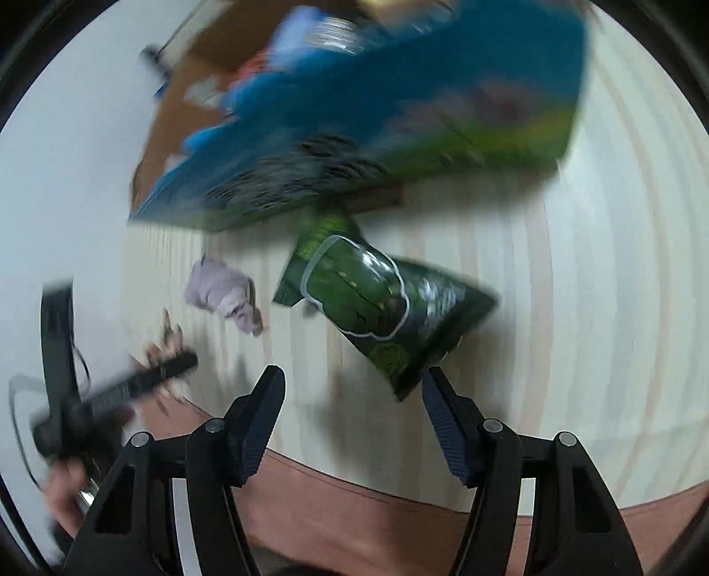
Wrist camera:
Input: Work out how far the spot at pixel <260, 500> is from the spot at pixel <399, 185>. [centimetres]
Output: About 39.6 centimeters
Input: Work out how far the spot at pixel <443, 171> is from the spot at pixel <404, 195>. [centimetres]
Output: About 3.3 centimeters
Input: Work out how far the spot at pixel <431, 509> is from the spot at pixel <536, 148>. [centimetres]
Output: About 26.4 centimeters
